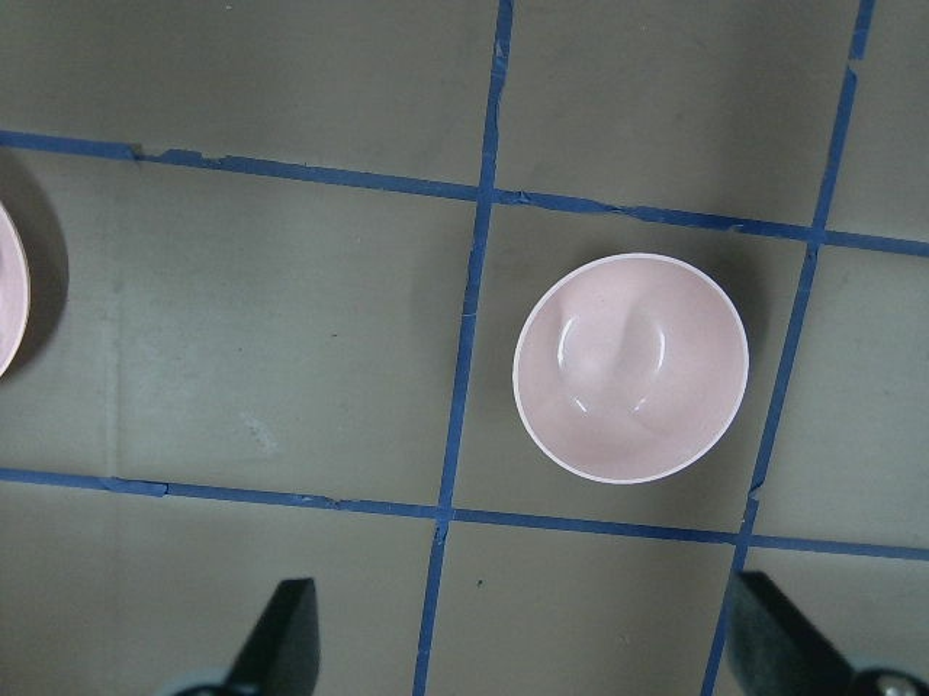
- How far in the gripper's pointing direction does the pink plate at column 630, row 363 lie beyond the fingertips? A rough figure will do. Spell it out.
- Thirty-three centimetres.
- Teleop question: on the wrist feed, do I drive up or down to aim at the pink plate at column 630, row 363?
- Up.
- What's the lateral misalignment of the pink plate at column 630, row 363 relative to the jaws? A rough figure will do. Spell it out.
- Ten centimetres right.
